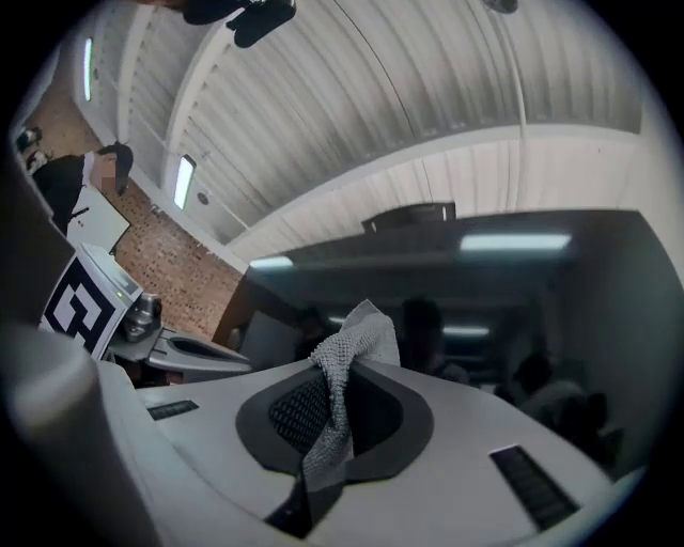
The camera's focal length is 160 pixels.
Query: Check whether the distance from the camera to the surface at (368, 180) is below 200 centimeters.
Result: yes
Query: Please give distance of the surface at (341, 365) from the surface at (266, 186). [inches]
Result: 99.6 inches
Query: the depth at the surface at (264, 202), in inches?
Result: 89.2 inches
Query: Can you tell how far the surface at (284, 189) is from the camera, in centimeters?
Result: 201.2 centimeters
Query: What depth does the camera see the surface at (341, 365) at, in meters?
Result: 0.086 meters
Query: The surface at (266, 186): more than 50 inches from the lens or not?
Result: yes
